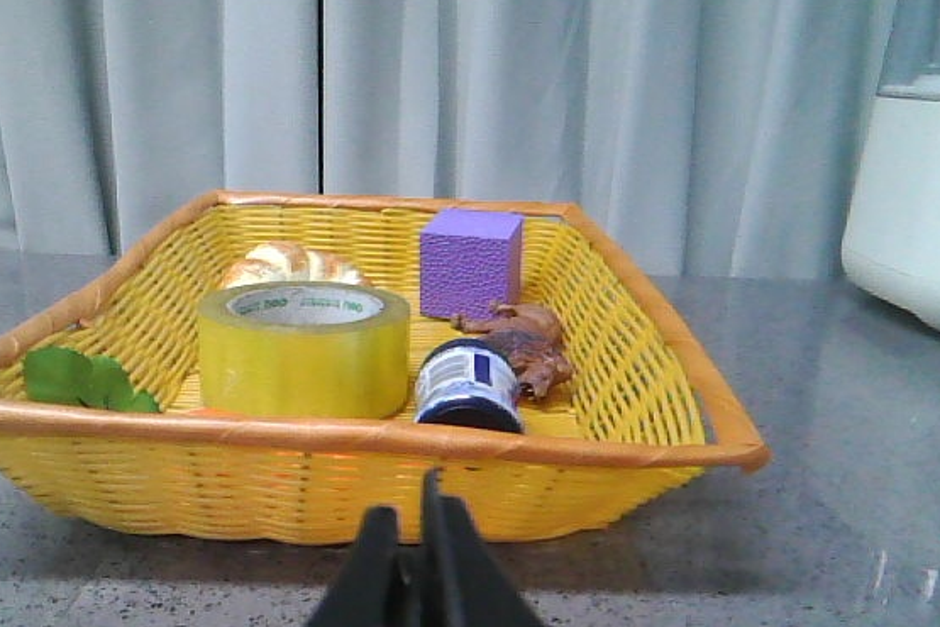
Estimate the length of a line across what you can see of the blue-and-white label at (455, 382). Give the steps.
Actual span ≈ 4.4 cm
Endpoints: (417, 382), (517, 382)
Apparent span = 517 - 417 = 100 px
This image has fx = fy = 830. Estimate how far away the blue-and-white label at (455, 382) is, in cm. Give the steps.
Depth = focal length × actual span / apparent span = 830 × 4.4 / 100 = 36.5 cm
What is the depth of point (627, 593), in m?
0.299
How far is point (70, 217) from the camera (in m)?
0.775
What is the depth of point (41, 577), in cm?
30.1
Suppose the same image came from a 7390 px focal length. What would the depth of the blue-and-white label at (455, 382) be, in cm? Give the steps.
Depth = focal length × actual span / apparent span = 7390 × 4.4 / 100 = 325.2 cm
